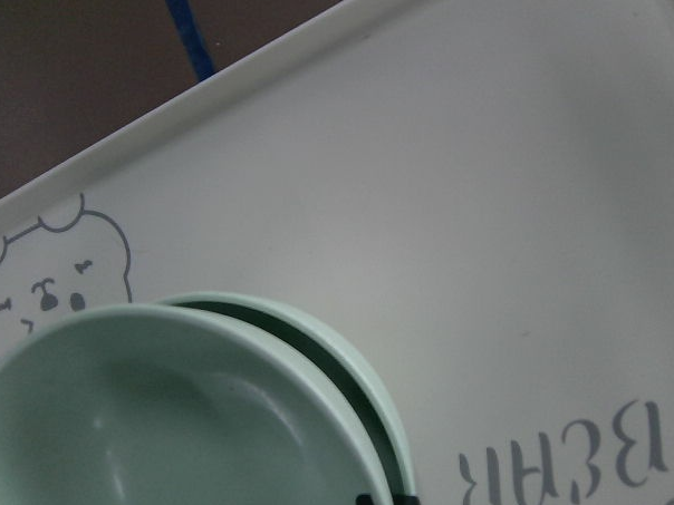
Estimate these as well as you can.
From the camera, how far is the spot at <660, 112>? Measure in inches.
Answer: 7.1 in
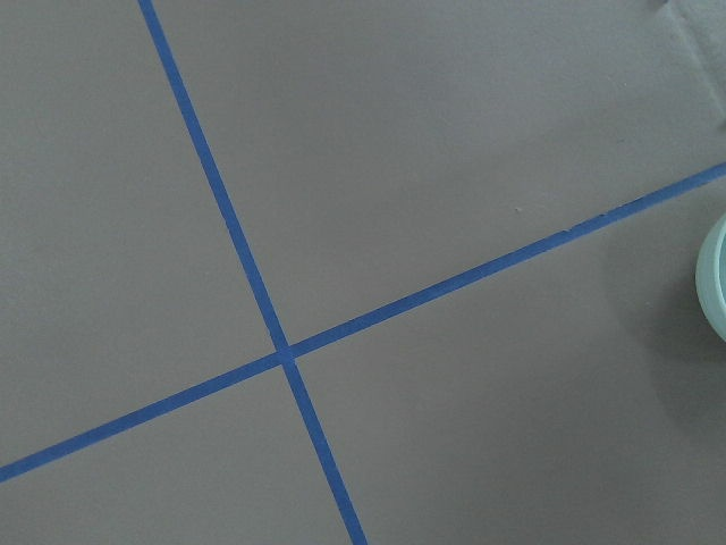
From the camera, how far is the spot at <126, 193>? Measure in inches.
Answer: 15.8 in
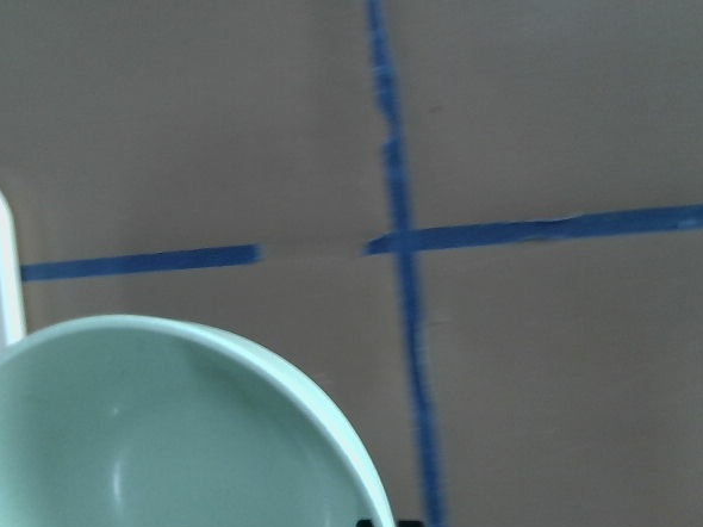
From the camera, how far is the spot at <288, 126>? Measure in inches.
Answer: 10.4 in
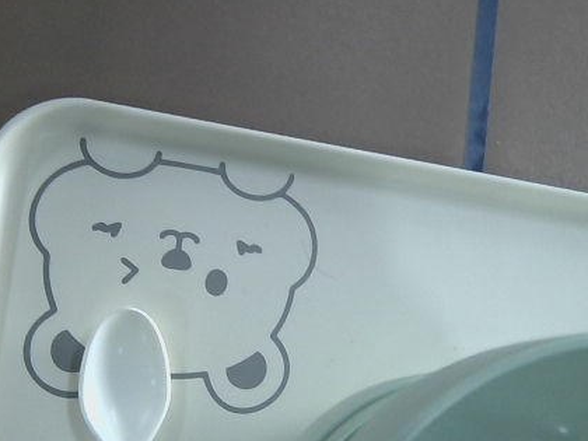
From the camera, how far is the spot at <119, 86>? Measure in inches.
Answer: 10.1 in
